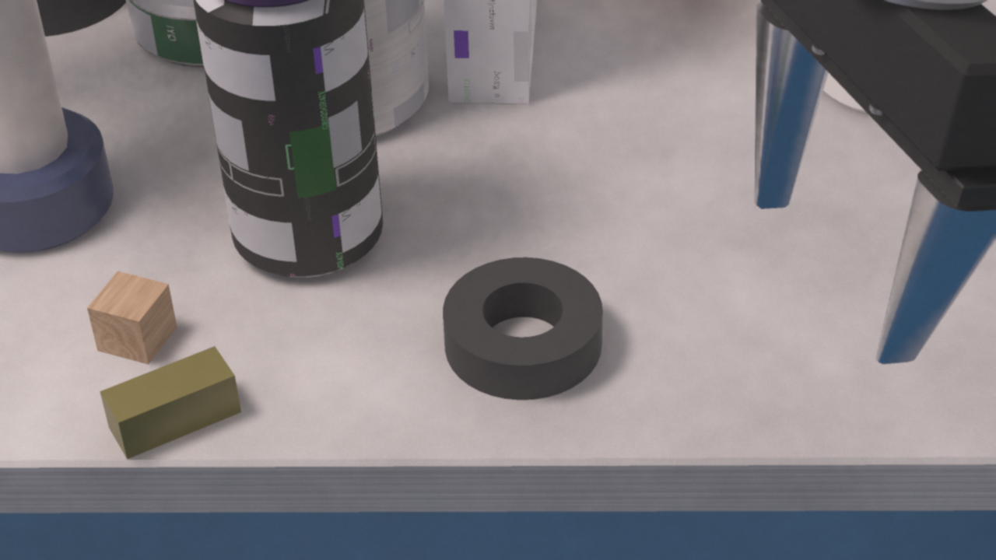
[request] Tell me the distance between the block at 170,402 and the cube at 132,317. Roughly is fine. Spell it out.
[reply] five centimetres
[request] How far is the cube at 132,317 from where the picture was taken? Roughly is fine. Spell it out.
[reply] sixty-seven centimetres
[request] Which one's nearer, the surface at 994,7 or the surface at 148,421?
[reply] the surface at 148,421
